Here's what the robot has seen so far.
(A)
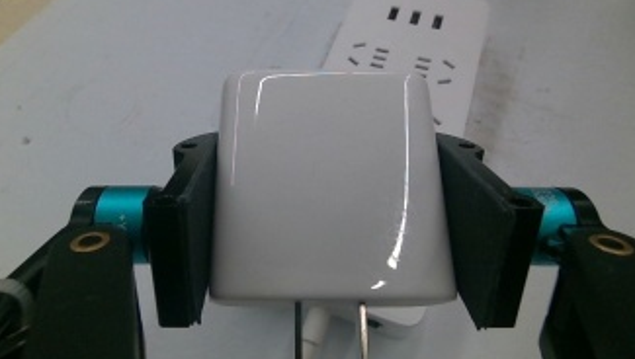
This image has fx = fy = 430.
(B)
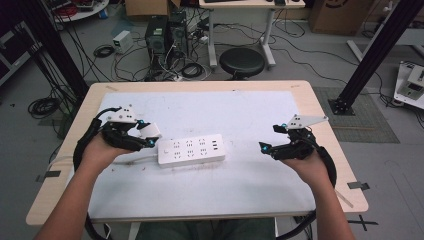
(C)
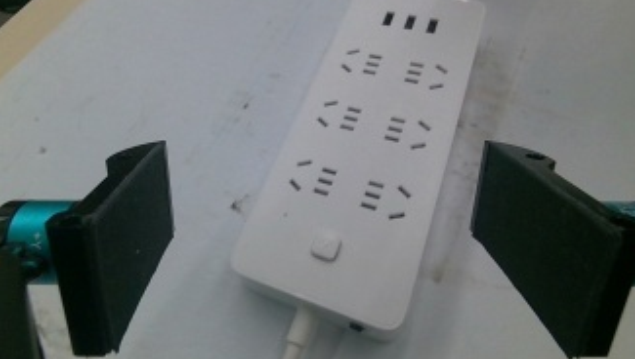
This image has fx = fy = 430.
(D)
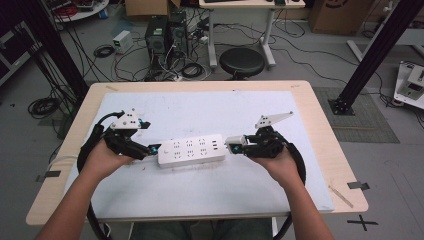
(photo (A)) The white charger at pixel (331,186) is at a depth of 4 in.
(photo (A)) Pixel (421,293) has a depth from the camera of 3 in.
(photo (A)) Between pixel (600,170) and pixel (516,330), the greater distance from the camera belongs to pixel (600,170).
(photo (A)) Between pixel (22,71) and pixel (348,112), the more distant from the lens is pixel (22,71).
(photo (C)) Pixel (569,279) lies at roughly 3 in from the camera.
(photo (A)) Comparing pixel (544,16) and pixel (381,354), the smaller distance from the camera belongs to pixel (381,354).
